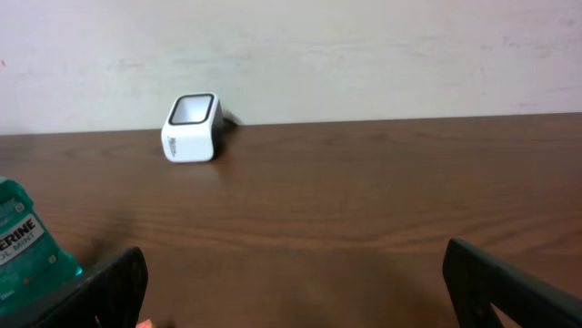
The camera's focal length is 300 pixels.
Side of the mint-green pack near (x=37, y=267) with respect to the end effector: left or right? left
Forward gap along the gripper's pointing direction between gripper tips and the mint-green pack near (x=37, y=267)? about 12.6 centimeters
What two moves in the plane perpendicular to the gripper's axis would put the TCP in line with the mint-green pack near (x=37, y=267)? left: 22.5 centimeters, down: 12.2 centimeters
